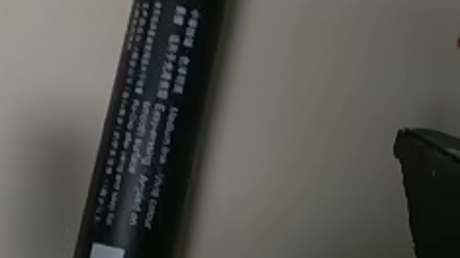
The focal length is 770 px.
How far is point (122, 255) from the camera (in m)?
0.134
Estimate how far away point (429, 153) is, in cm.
11.2
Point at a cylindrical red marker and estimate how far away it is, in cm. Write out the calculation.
Location: (149, 155)
Endpoints: (107, 118), (202, 140)
Size in pixels = √((202 - 107)² + (140 - 118)²) = 98 px
Real size ≈ 1.8 cm
Distance = focal length · real size / size in pixels = 770 · 1.8 / 98 = 14.1 cm
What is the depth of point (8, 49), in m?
0.153
